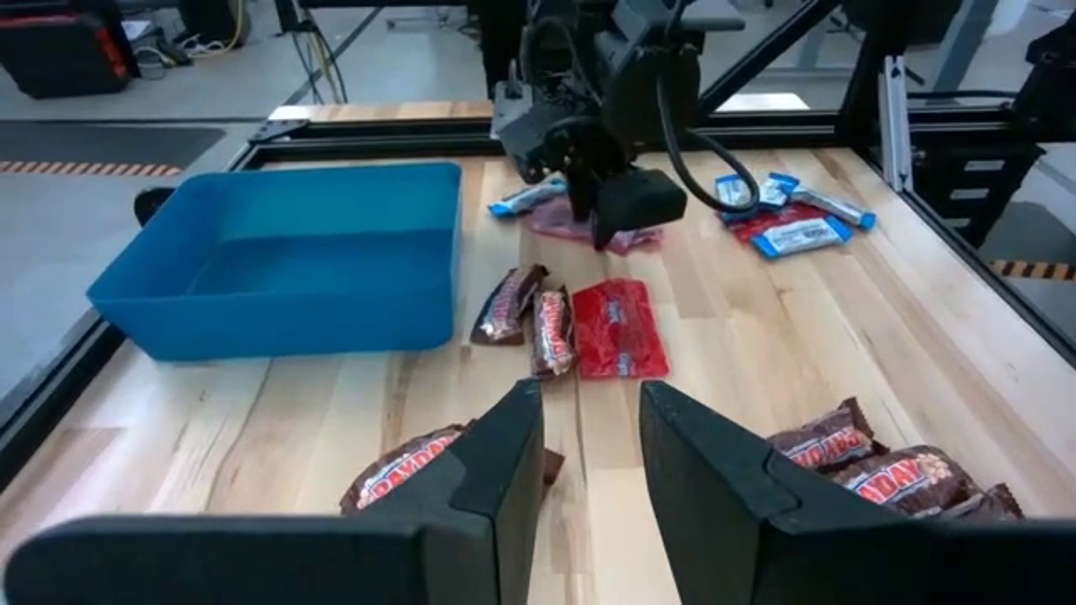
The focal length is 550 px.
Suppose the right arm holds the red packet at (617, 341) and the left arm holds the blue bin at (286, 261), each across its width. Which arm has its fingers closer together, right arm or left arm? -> Right arm.
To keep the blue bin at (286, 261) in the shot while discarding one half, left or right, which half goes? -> Right.
